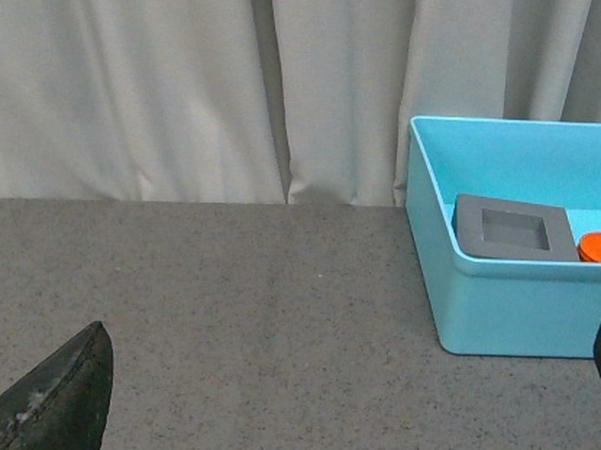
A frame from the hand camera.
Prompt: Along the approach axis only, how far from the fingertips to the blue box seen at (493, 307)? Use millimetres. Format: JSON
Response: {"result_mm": 258}

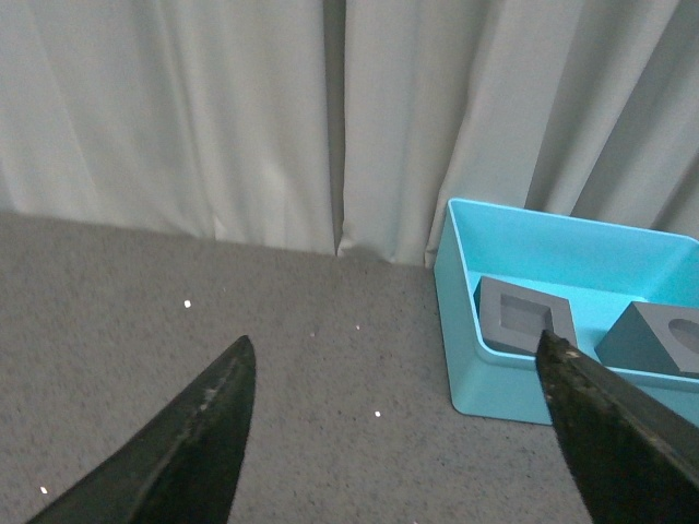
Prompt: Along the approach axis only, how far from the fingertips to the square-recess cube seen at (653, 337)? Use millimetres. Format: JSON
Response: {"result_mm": 252}

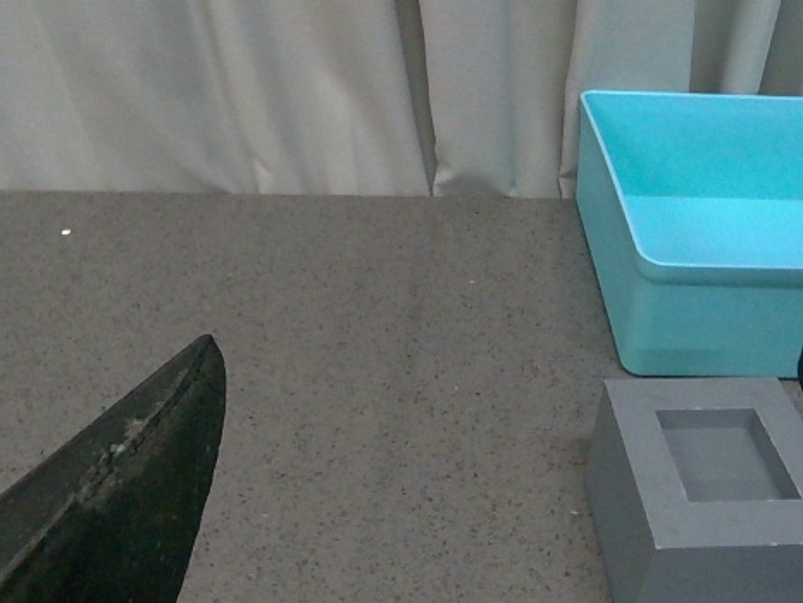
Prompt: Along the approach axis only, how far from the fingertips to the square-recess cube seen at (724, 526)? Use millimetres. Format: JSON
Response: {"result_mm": 101}

